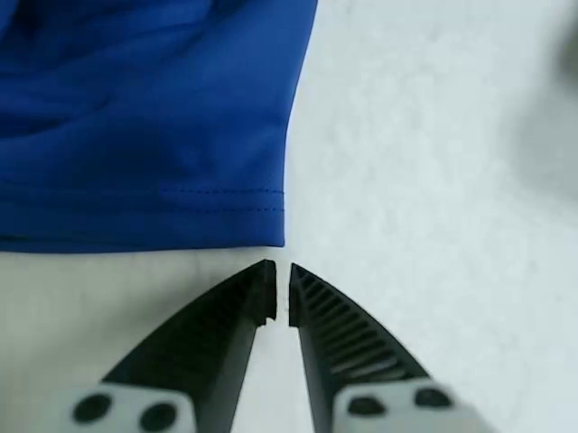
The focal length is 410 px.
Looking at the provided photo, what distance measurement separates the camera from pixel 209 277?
133 mm

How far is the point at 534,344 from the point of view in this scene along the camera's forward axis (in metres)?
0.15

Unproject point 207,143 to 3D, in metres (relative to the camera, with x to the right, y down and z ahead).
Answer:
(-0.029, -0.024, 0.131)

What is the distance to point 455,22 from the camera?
0.503 ft

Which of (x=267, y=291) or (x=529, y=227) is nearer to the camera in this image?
(x=267, y=291)

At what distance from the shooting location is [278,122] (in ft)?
0.45

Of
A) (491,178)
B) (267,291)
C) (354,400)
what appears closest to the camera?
(354,400)

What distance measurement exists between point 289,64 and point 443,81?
0.190 ft

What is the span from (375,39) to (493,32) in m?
0.05

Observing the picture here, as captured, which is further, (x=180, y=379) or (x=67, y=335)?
(x=67, y=335)

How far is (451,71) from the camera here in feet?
0.50

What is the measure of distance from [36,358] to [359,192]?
4.48 inches

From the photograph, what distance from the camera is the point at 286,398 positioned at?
133mm

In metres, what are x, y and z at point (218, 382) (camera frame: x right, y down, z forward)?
(-0.016, 0.034, 0.085)

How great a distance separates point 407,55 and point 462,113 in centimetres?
2.9

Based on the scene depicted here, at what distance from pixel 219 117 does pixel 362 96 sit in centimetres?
5.1

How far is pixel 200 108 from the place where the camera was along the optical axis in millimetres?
131

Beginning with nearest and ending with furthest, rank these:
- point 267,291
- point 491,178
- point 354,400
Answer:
point 354,400 < point 267,291 < point 491,178

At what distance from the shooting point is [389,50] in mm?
148

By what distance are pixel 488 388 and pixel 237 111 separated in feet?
0.43

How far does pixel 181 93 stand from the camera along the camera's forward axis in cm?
13.0

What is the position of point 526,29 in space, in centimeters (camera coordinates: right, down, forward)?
(8.9, -7.3, 15.8)

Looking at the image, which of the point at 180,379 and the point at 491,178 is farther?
the point at 491,178
